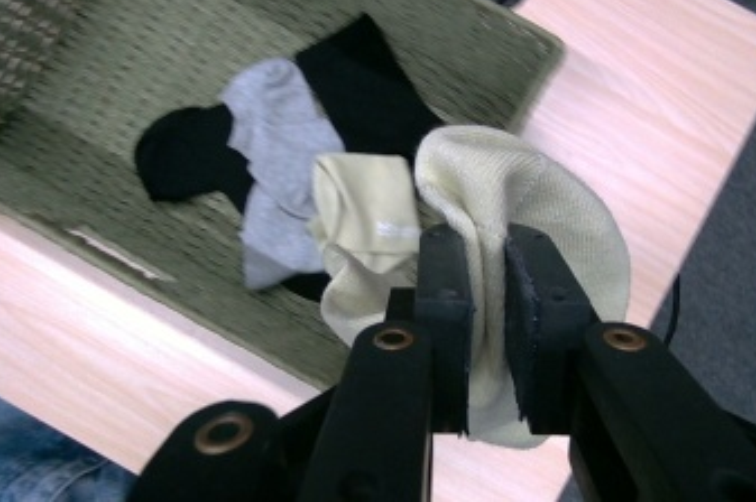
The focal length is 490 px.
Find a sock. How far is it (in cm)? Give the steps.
Position in the image: (382, 115)
Edge pixels: (332, 124), (405, 75)
Apparent span = √((405 − 332)² + (124 − 75)²) = 88 px
Real span ≈ 7.3 cm
Depth = focal length × real span / apparent span = 490 × 7.3 / 88 = 40.6 cm
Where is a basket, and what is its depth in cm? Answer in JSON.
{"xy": [104, 45], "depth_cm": 41.0}
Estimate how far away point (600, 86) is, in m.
0.415
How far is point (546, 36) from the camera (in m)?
0.295
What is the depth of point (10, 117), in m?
0.405
